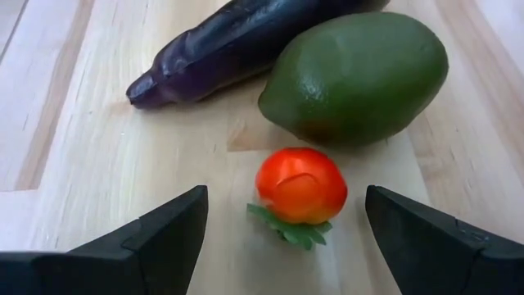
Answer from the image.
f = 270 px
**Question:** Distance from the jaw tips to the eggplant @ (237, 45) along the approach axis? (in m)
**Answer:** roughly 0.035 m

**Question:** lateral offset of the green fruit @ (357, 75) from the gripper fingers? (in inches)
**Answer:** right 0.9 in

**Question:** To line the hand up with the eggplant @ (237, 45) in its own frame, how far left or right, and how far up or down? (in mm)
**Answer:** left 22 mm, then up 59 mm

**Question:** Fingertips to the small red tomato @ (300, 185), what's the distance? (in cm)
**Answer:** roughly 2.2 cm

